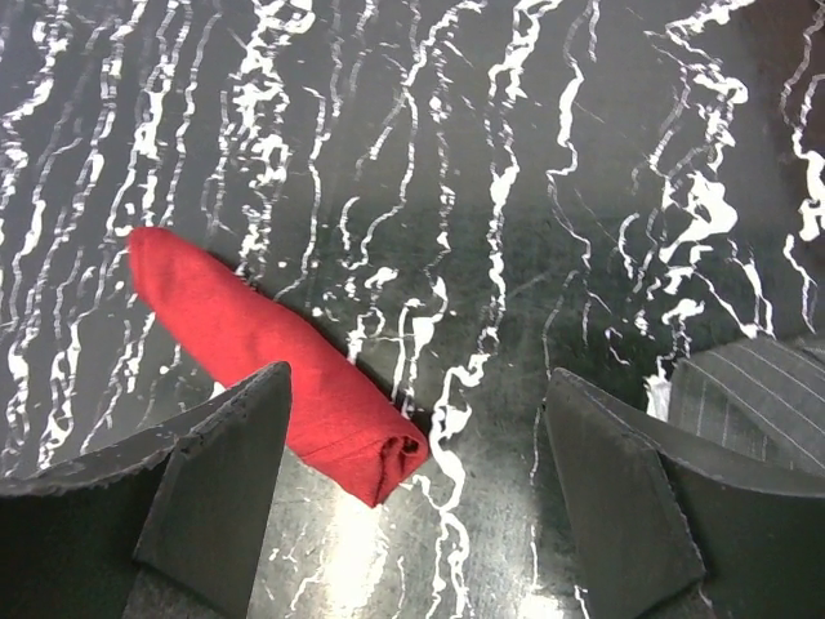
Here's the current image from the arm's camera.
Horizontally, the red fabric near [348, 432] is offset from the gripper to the left.
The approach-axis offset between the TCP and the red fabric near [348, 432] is 56 mm.
